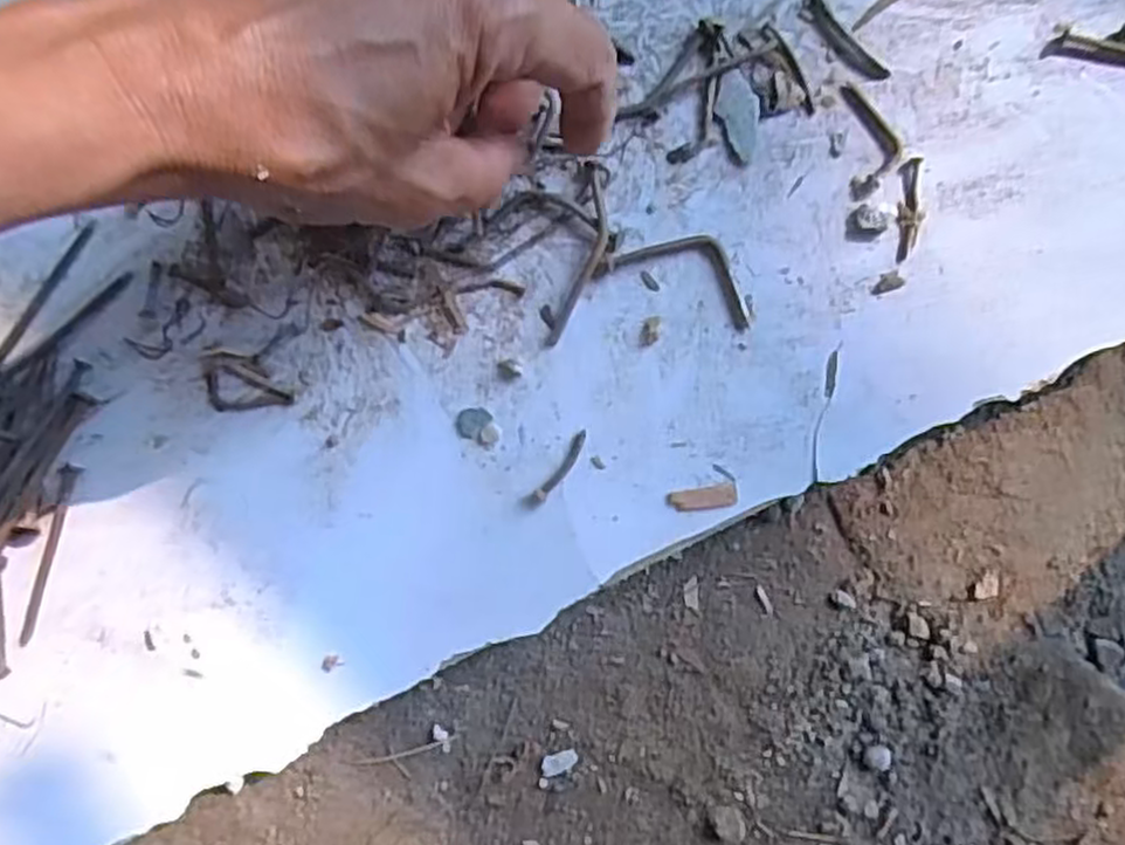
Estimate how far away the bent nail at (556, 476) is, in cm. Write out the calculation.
Edges: (586, 432), (526, 507)
Real span ≈ 3.6 cm
Apparent span = sqrt((586 - 526)^2 + (507 - 432)^2) = 96 px
Focal length ≈ 860 px
Depth = focal length * real span / apparent span = 860 * 3.6 / 96 = 32.2 cm
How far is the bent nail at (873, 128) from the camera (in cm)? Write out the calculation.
Edges: (849, 81), (884, 175)
Real span ≈ 3.6 cm
Apparent span = sqrt((884 - 849)^2 + (175 - 81)^2) = 100 px
Depth = focal length * real span / apparent span = 860 * 3.6 / 100 = 31.0 cm
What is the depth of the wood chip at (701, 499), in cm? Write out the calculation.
Edges: (667, 502), (736, 490)
Real span ≈ 2.6 cm
Apparent span = sqrt((736 - 667)^2 + (502 - 490)^2) = 70 px
Depth = focal length * real span / apparent span = 860 * 2.6 / 70 = 31.9 cm
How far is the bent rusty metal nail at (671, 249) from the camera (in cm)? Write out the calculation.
Edges: (604, 259), (750, 323)
Real span ≈ 5.9 cm
Apparent span = sqrt((750 - 604)^2 + (323 - 259)^2) = 159 px
Depth = focal length * real span / apparent span = 860 * 5.9 / 159 = 31.9 cm
